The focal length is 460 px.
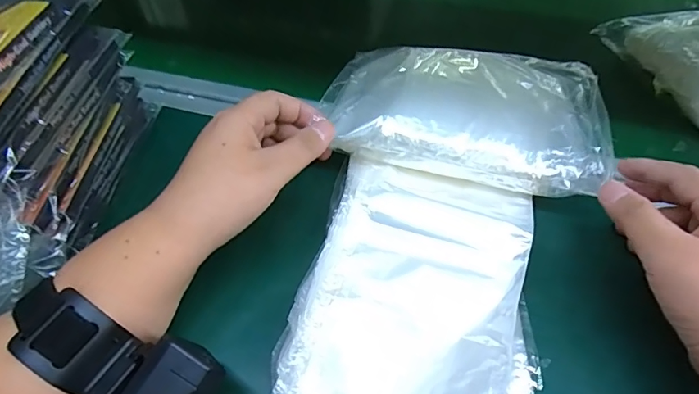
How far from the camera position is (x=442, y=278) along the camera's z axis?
275 mm

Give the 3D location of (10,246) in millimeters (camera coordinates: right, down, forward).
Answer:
(-186, 27, 250)

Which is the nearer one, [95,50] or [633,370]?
[633,370]

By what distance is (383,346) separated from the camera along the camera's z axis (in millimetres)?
247

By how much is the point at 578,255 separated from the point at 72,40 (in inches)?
13.97

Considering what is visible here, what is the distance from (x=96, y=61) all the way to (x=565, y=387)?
1.167 feet

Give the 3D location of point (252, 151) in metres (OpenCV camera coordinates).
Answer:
(-0.057, -0.027, 0.272)

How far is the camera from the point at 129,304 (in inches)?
8.93

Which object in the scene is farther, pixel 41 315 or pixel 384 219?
pixel 384 219

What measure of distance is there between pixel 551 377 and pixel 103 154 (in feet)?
1.07

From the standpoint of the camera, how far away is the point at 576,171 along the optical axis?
28.8cm

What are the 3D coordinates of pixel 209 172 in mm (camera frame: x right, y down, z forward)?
(-78, -14, 255)

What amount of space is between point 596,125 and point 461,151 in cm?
9.2

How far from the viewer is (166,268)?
0.789 feet

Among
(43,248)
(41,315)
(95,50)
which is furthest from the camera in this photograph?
(95,50)

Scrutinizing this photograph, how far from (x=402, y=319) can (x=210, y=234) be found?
0.386ft

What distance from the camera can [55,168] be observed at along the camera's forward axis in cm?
28.4

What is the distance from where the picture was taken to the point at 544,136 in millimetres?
303

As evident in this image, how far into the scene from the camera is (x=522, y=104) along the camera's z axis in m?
0.33

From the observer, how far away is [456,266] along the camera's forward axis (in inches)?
10.99

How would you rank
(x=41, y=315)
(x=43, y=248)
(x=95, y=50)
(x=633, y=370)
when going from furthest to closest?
(x=95, y=50) → (x=43, y=248) → (x=633, y=370) → (x=41, y=315)

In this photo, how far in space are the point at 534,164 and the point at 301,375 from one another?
7.55 inches
